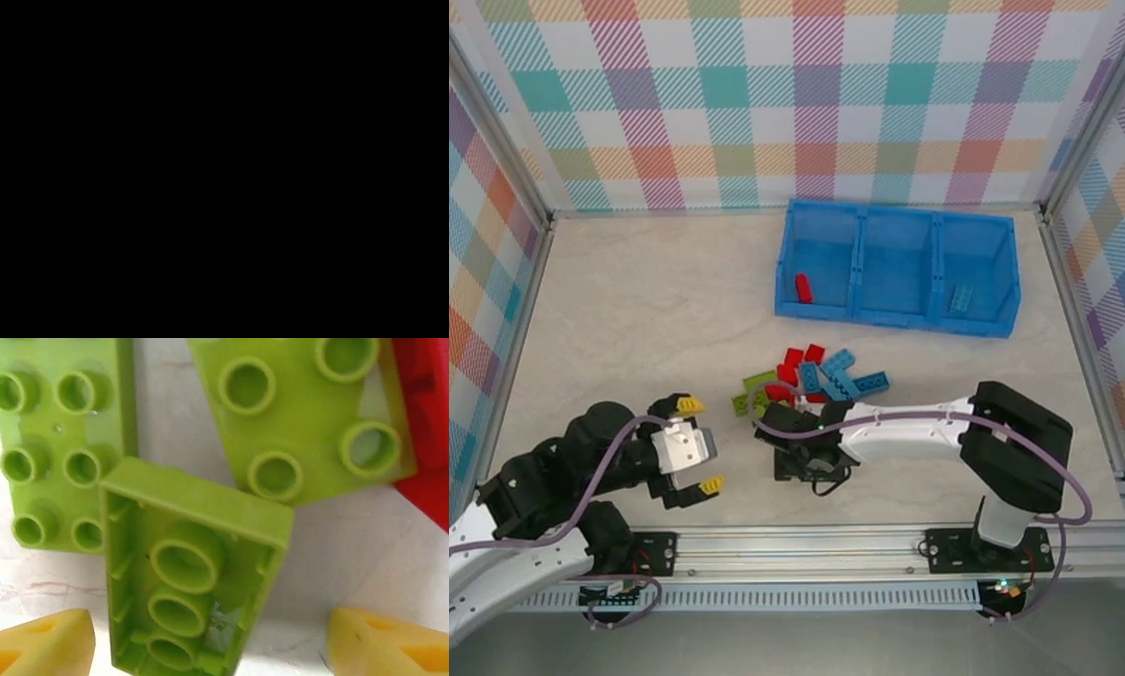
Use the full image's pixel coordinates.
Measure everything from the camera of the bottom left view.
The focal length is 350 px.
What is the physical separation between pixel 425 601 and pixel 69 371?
3.91 inches

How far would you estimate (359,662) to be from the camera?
0.08m

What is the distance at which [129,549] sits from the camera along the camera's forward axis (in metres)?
0.07

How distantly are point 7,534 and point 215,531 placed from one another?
7.1 cm

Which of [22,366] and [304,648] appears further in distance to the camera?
[304,648]

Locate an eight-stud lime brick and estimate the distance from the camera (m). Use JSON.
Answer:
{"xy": [58, 412], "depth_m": 0.075}

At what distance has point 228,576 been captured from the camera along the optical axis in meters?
0.07

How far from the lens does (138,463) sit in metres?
0.06

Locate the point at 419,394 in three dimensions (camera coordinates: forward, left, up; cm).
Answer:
(5.4, -3.0, 1.7)

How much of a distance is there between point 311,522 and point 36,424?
6.9 cm

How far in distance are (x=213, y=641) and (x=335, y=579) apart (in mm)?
35

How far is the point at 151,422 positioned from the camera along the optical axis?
0.270ft

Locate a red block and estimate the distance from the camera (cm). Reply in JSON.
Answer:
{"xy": [447, 404], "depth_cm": 4.7}

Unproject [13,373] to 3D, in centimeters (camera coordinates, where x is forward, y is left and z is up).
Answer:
(7.1, 4.5, 2.9)

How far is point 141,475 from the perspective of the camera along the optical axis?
6.0cm

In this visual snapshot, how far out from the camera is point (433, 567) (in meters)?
0.09

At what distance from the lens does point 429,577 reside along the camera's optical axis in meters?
0.09

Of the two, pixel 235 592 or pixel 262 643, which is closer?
pixel 235 592
